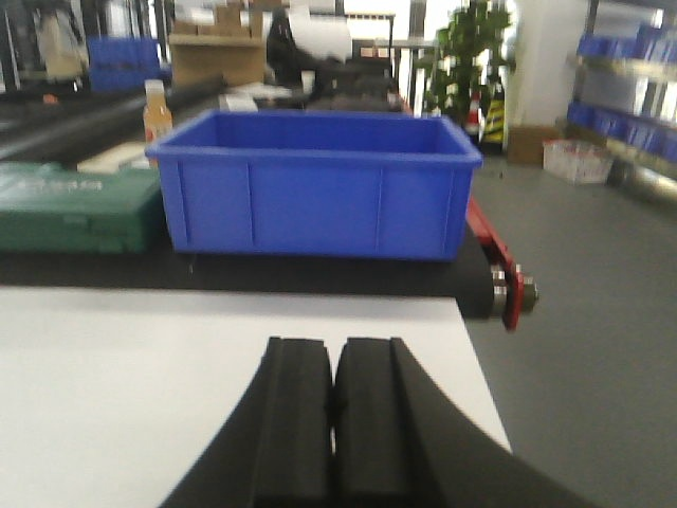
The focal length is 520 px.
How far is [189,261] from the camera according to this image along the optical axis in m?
0.805

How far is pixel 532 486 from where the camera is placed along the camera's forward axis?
0.070 m

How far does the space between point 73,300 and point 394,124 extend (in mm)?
654

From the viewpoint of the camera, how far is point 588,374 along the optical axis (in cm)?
183.1

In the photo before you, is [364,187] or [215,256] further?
[215,256]

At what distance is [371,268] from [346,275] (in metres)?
0.042

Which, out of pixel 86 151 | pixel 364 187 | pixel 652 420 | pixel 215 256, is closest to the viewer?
pixel 364 187

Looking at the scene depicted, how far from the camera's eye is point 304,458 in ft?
0.259

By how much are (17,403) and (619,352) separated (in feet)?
6.514

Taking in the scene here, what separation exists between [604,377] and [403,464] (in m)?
2.008

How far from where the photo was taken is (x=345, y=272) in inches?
31.35

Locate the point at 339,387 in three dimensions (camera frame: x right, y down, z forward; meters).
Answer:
(0.000, 0.029, 0.100)

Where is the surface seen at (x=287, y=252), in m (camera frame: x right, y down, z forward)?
(-0.078, 0.025, 0.810)

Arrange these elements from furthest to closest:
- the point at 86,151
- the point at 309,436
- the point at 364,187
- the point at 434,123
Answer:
the point at 86,151, the point at 434,123, the point at 364,187, the point at 309,436

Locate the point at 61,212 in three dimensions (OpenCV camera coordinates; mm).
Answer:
(-411, -36, 787)

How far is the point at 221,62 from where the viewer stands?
2.676 meters

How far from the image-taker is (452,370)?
601 mm

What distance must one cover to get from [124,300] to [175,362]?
0.600ft

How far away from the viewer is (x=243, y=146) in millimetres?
1072

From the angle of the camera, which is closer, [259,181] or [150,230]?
[259,181]

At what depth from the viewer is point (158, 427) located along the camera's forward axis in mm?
532

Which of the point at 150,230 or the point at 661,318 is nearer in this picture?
the point at 150,230

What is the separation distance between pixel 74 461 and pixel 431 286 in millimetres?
498
